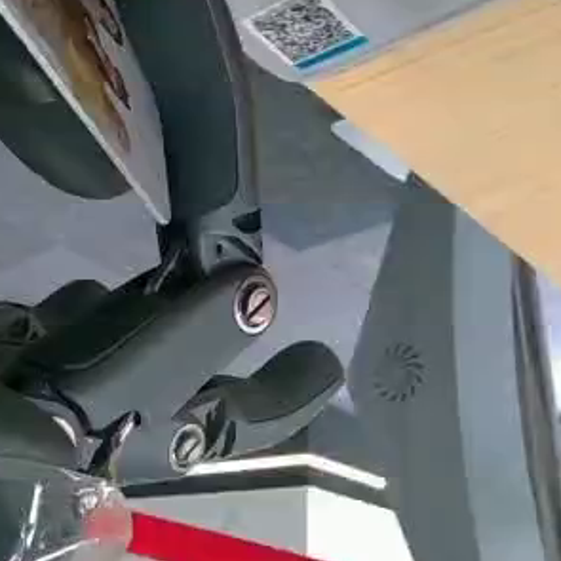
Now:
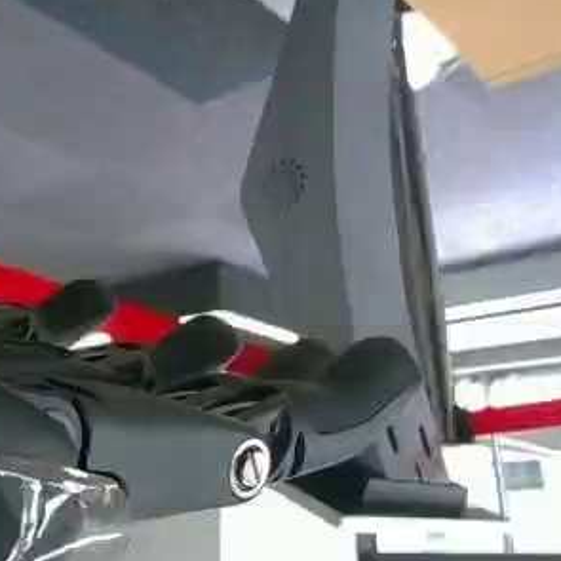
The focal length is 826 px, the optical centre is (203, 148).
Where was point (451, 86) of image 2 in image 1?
out of view
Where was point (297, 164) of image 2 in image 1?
[414, 350]
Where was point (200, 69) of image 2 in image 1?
[300, 216]
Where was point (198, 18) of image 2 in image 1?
[301, 168]
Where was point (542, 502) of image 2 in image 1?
out of view
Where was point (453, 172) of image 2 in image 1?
out of view
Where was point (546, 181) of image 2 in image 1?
out of view
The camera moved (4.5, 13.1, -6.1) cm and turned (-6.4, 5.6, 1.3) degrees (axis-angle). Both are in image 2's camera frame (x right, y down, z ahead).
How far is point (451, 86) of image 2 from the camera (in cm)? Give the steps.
Match in image 1: out of view, so can't triangulate
Estimated depth ≈ 206.3 cm
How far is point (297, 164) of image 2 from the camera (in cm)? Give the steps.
Match in image 1: (414, 350)
Lens distortion: small
Without the rotation = (414, 350) rotated by (6.4, -5.6, -1.3) degrees = (330, 248)
Shift in y = 248 − 164 = 84 px
Pixels from centre = 248 − 148 = 100 px
Depth = (focal length × move down − pixels from centre × move ahead) / shift = (826 × 13.1 − 100 × (-6.1)) / 84 = (10820.6 − (-610)) / 84 = 11430.6 / 84 = 136.1 cm
